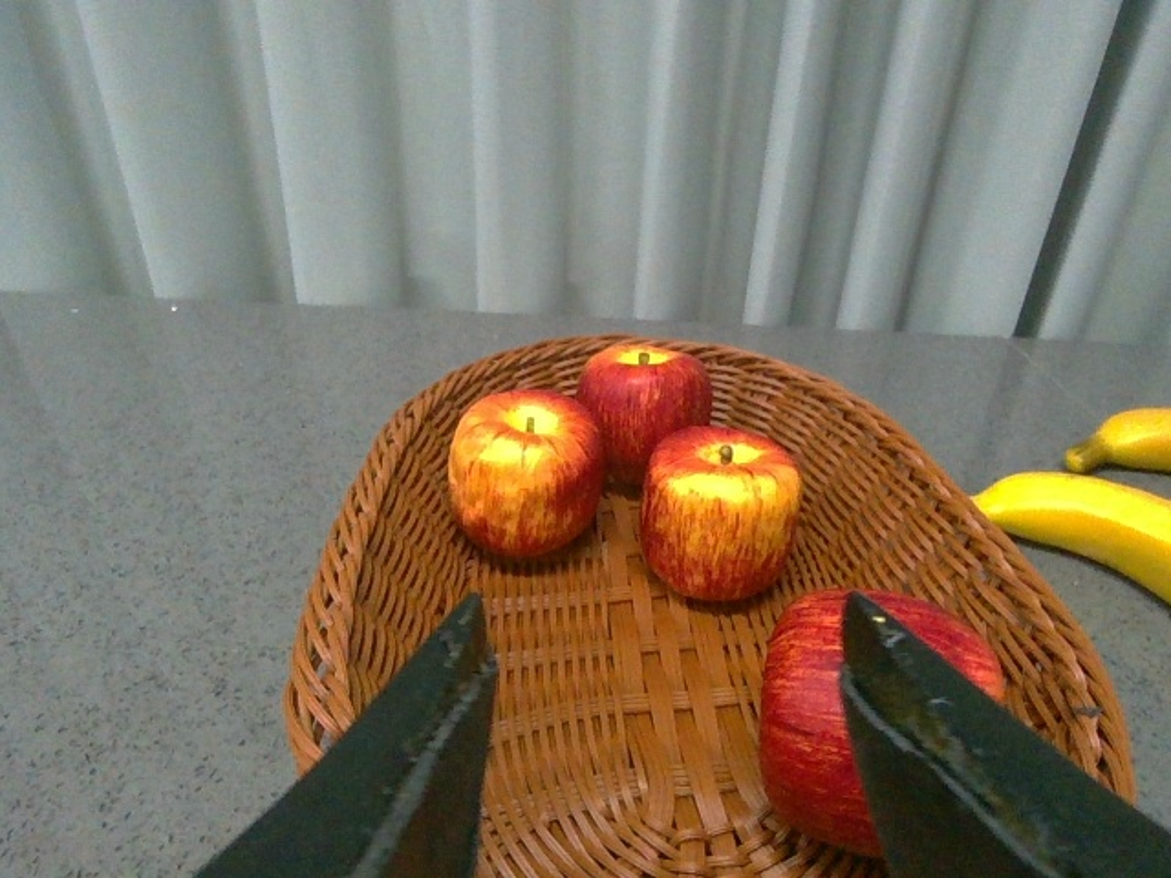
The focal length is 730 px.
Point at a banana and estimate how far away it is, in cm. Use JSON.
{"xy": [1111, 522], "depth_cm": 34.6}
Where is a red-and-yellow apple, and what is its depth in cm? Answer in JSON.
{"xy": [644, 392], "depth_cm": 33.9}
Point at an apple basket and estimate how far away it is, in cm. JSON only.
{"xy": [624, 772], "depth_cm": 23.6}
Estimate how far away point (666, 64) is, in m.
0.550
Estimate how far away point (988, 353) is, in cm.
60.7
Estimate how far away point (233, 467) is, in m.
0.412
